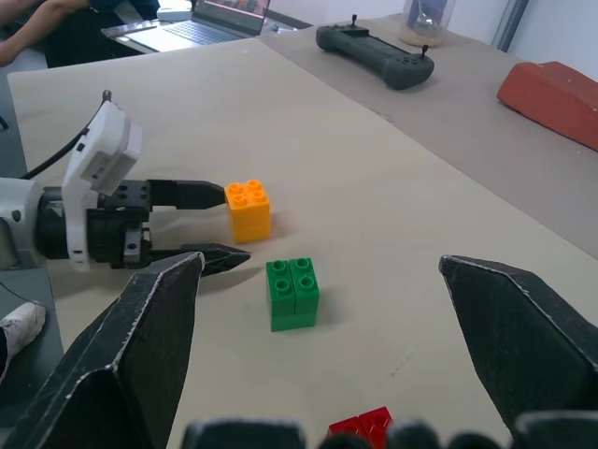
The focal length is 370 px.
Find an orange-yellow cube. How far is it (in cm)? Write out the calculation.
Position in the image: (248, 201)
Edges: (245, 185), (254, 239)
Span in pixels = √((254 − 245)² + (239 − 185)²) = 55 px
Real span ≈ 4.5 cm
Distance from the camera = focal length × real span / span in pixels = 370 × 4.5 / 55 = 30.3 cm
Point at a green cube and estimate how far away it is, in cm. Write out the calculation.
Position in the image: (302, 268)
Edges: (302, 258), (308, 313)
Span in pixels = √((308 − 302)² + (313 − 258)²) = 55 px
Real span ≈ 3.6 cm
Distance from the camera = focal length × real span / span in pixels = 370 × 3.6 / 55 = 24.2 cm
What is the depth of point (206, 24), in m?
1.129
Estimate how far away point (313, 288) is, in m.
0.233
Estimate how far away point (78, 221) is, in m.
0.229
